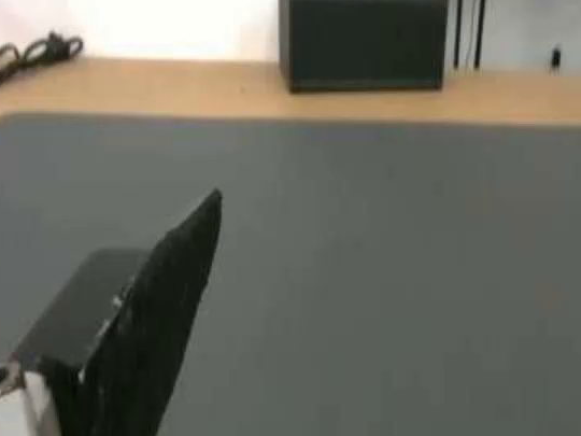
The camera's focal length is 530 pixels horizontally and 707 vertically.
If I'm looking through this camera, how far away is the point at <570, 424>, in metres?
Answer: 0.228 metres
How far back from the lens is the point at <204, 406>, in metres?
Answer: 0.252 metres
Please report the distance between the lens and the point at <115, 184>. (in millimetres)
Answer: 446 millimetres
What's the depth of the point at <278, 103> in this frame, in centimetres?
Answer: 62.4 centimetres
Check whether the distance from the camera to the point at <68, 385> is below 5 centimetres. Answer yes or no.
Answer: No
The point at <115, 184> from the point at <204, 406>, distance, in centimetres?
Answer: 23.4 centimetres
